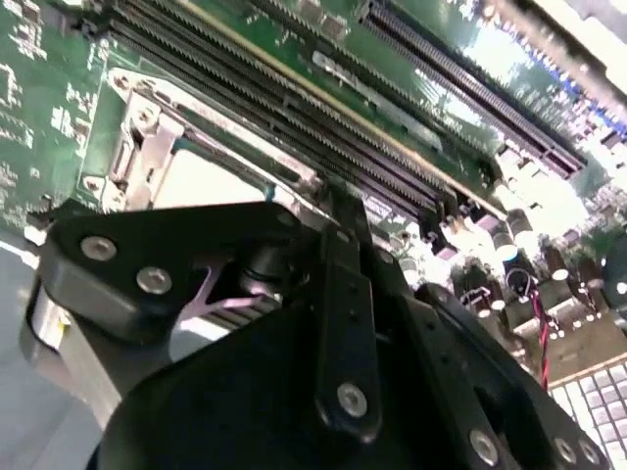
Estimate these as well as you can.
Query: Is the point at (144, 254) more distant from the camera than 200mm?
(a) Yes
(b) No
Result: (b)
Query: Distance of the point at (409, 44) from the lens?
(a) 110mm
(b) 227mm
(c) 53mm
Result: (a)
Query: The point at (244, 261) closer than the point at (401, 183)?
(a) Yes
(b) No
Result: (a)
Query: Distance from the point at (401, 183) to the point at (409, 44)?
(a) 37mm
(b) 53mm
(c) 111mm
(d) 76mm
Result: (b)
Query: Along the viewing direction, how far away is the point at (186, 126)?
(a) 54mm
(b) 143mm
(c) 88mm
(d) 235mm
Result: (b)
